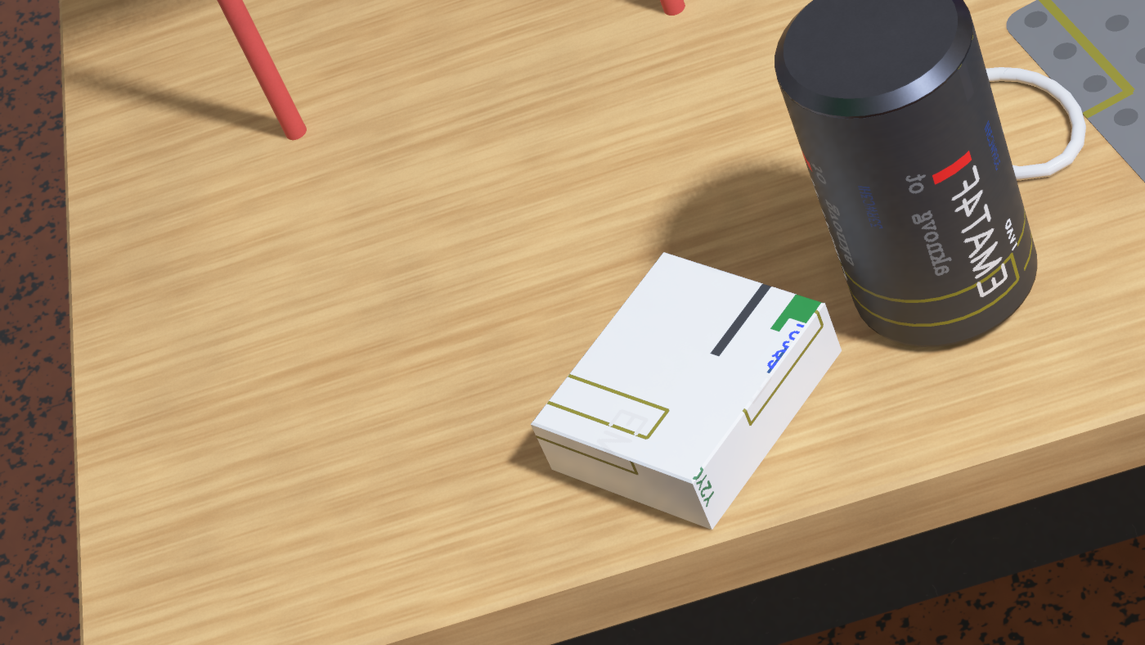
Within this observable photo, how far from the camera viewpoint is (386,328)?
1173 mm

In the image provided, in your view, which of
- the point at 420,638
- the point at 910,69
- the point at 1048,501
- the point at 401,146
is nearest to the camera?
the point at 910,69

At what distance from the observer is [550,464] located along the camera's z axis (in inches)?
43.25

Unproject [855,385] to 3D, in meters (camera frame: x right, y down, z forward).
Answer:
(0.098, 0.022, 1.086)

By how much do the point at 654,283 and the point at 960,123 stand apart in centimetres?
14.3

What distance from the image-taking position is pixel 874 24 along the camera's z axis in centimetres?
102.3

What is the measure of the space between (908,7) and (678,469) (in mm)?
171

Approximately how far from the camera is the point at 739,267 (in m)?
1.14

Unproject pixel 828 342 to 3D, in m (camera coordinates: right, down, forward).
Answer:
(0.089, 0.007, 1.089)

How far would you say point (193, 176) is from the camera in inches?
49.76

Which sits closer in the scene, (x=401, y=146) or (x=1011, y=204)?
(x=1011, y=204)

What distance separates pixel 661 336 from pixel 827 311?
0.06 metres

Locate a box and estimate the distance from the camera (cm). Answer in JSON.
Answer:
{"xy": [687, 389], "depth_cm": 107.1}

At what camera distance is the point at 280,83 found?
1.24m

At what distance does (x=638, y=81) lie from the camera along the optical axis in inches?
48.16

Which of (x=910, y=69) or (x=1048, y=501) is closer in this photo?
(x=910, y=69)

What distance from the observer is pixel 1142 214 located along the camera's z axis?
43.30 inches

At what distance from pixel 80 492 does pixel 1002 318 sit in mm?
347
